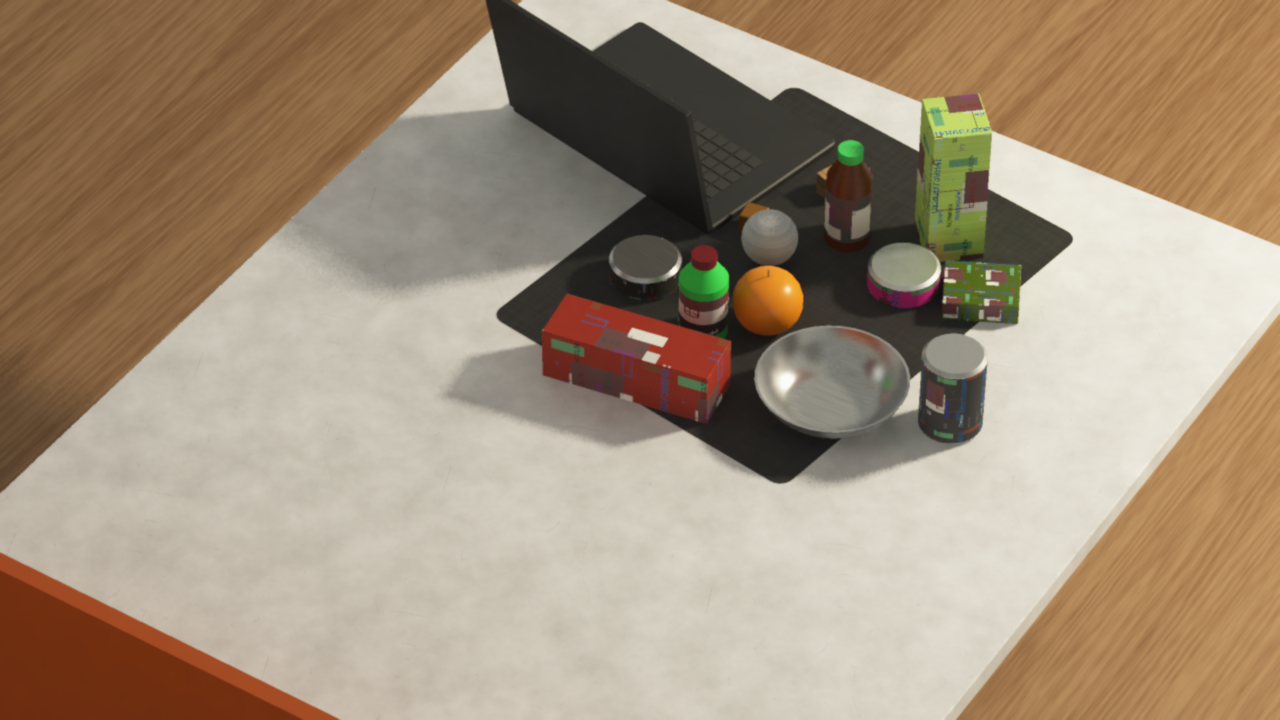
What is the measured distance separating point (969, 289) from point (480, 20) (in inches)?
64.76

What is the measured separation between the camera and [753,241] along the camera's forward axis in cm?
530.2

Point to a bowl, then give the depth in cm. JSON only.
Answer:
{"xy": [832, 381], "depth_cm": 519.0}

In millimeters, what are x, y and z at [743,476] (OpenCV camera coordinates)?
(117, 131, 5083)

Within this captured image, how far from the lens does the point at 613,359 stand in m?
5.137

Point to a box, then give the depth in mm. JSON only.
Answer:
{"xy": [953, 177], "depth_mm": 5258}

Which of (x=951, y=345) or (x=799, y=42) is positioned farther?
(x=799, y=42)

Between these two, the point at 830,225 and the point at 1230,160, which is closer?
the point at 830,225

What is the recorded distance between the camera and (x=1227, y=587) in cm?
587.8

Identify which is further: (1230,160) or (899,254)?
(1230,160)

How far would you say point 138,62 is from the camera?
6.660 meters

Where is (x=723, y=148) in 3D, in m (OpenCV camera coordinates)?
(0.101, -0.257, 5.479)

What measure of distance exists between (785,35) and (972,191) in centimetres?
147.0

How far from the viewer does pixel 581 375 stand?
16.979ft

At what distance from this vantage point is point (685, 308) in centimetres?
521.0

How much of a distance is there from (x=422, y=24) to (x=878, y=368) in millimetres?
1734

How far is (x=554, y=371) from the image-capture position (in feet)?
17.025

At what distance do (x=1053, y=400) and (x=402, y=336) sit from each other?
0.758m

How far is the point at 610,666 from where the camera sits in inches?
191.69
